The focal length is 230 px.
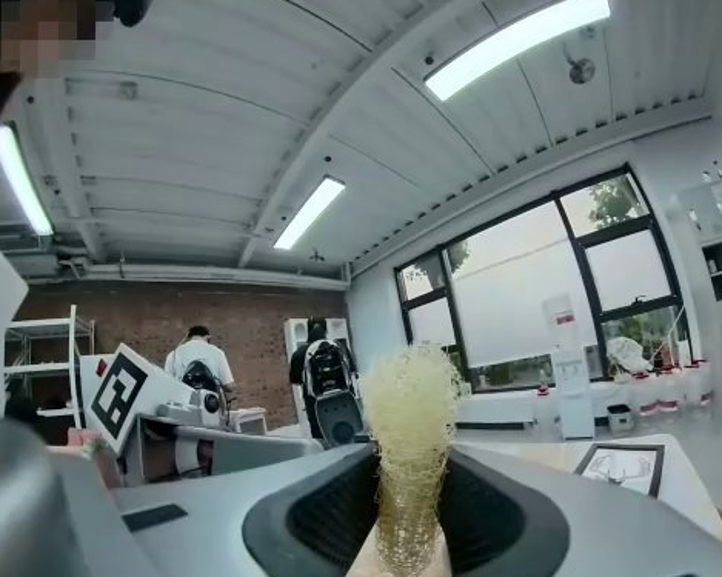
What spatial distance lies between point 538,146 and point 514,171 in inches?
14.94

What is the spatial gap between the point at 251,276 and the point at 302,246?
2.793 ft

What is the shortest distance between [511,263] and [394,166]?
1.805 m

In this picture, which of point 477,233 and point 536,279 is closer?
point 536,279

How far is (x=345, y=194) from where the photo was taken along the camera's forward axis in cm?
266.4

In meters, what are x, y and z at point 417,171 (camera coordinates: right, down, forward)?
(0.575, -1.292, 2.400)

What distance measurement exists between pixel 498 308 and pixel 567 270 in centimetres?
96.9

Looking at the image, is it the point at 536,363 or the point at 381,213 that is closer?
the point at 536,363

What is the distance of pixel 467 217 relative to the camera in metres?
2.763

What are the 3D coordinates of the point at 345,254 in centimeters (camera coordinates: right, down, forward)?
(-26.4, -57.5, 400.6)

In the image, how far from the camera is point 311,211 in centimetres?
226.2

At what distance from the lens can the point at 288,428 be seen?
9.895 ft

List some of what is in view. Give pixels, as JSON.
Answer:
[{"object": "scrubber", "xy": [407, 428]}]

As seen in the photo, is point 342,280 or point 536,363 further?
point 342,280

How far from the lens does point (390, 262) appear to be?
12.493ft

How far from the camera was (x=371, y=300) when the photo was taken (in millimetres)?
3973

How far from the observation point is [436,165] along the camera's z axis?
2.310m

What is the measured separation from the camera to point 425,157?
7.259 feet
